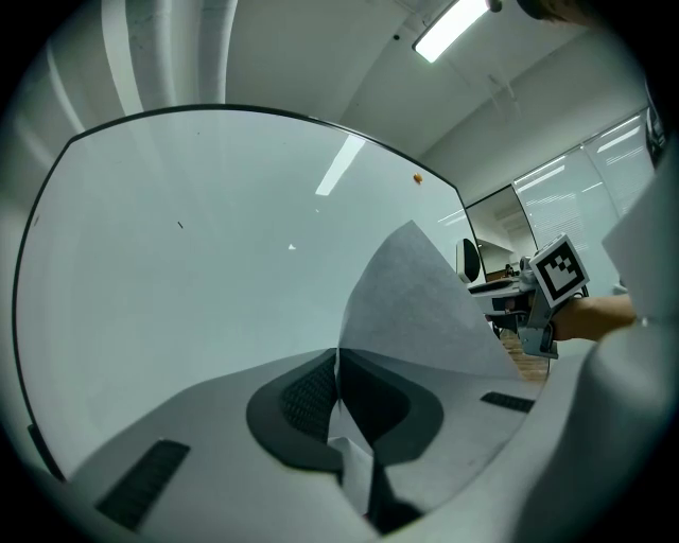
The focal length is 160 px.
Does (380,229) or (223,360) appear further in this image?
(380,229)

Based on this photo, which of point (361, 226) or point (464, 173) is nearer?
point (361, 226)

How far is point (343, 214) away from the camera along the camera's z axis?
228 mm

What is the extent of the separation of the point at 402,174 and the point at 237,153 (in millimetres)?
350

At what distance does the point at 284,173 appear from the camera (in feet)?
0.66

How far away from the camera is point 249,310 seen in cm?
14.8

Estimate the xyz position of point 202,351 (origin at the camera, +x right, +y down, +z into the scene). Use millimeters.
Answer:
(-134, 79, 117)

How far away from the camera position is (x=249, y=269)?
15.7 cm

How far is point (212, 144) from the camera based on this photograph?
15.9cm

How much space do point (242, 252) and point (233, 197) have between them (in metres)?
0.07

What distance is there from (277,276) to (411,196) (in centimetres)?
33.3

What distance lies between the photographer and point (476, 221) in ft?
6.45

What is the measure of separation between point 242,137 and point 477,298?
1.441 ft

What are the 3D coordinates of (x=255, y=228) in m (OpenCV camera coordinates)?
(-0.097, -0.049, 0.168)

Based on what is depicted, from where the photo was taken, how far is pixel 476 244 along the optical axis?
0.49m

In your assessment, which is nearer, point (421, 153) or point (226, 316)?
point (226, 316)

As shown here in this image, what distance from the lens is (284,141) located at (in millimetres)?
214

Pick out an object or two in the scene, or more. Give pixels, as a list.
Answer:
- sheet [414,309]
